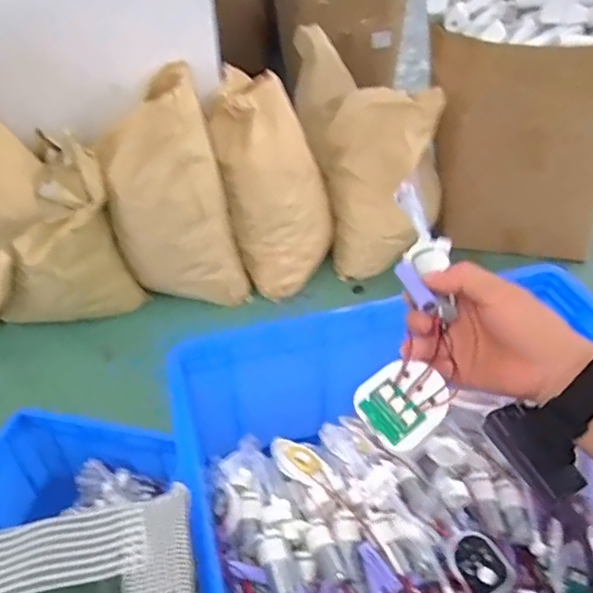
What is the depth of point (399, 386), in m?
0.43
